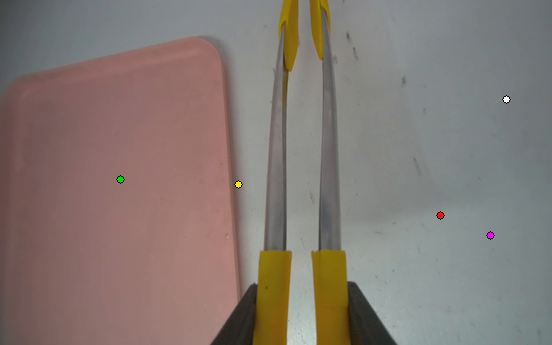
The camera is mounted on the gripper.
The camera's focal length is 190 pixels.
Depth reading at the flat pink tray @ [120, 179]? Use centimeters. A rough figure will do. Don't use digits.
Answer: twenty centimetres
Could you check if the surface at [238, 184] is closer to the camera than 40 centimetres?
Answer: yep
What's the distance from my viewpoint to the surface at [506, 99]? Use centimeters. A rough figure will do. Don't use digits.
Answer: eighteen centimetres
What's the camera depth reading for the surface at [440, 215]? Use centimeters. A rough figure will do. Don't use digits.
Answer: seventeen centimetres
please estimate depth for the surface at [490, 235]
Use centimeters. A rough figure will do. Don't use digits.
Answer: sixteen centimetres
